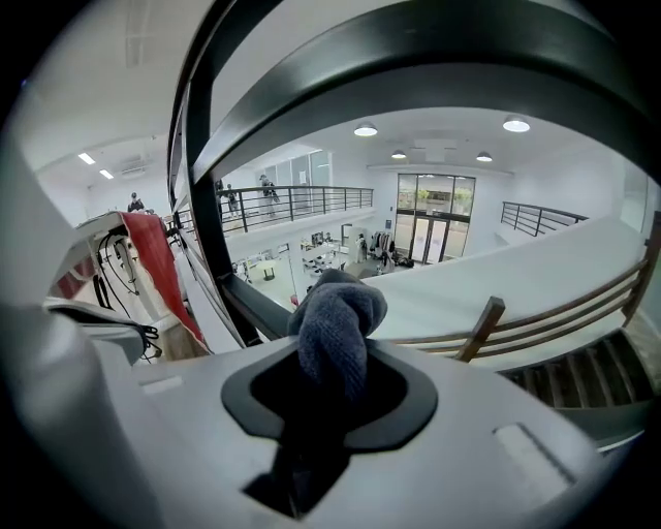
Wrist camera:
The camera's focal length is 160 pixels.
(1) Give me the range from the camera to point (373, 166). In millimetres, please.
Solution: Somewhere near 6197 mm.
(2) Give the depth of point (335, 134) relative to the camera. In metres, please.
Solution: That's 3.964 m.
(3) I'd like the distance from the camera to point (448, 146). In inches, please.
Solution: Somewhere near 140.2 in.
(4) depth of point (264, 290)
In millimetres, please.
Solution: About 6073 mm from the camera.
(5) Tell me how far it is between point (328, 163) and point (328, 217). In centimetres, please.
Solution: About 191.8 cm.
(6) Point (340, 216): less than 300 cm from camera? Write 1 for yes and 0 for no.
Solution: 0
